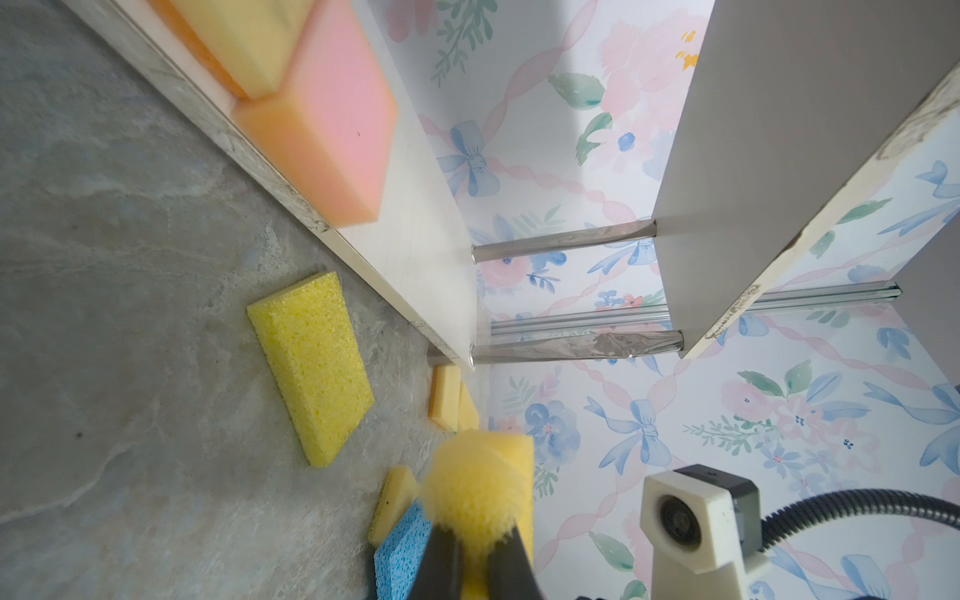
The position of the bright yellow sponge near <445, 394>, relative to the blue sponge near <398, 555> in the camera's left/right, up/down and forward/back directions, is 25 millimeters right, 84 millimeters up and 193 millimeters forward.
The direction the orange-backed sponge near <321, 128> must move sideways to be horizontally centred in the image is right.
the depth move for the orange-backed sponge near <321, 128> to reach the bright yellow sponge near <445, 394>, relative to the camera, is farther
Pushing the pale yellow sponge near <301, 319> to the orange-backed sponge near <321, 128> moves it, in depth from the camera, closer
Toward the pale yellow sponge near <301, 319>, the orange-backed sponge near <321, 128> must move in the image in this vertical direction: down.
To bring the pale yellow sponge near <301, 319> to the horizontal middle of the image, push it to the right.
